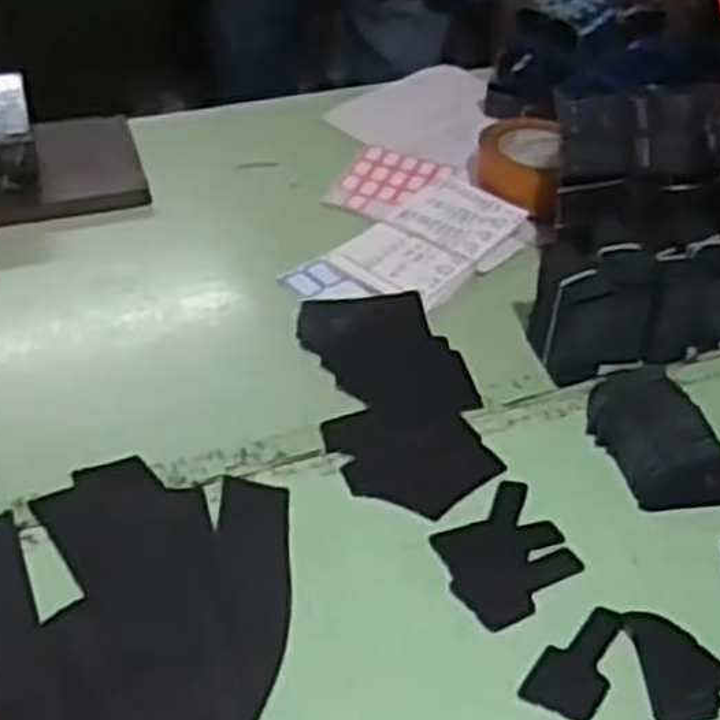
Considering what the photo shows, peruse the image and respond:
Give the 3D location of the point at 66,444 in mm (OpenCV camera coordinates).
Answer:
(-215, 62, 778)

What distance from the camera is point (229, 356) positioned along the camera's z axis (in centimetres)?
85.1

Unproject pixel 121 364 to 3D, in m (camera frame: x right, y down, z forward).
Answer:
(-0.189, 0.004, 0.839)

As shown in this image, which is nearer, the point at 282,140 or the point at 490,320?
the point at 490,320

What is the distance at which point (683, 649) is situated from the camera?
63.7 centimetres

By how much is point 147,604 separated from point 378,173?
0.525 metres

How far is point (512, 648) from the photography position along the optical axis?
2.118ft

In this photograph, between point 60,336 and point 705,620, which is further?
point 60,336

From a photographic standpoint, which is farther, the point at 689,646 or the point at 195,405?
the point at 195,405

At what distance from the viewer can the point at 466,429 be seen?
0.788 meters

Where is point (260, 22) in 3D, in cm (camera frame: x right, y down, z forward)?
(-14.1, -48.4, 151.4)

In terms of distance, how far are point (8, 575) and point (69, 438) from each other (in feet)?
0.413

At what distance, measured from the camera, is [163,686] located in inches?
24.94

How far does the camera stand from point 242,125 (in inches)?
43.63

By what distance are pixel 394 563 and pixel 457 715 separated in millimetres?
117

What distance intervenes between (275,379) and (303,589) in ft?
0.664

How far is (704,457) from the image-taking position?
0.737 meters

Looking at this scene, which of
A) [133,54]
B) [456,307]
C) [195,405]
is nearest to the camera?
[195,405]

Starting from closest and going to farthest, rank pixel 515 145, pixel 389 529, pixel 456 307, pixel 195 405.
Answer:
1. pixel 389 529
2. pixel 195 405
3. pixel 456 307
4. pixel 515 145

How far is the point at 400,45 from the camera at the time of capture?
153.6cm

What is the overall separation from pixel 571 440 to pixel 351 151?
1.442 ft

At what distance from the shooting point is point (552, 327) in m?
0.814

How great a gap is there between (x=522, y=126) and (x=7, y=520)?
0.634 metres
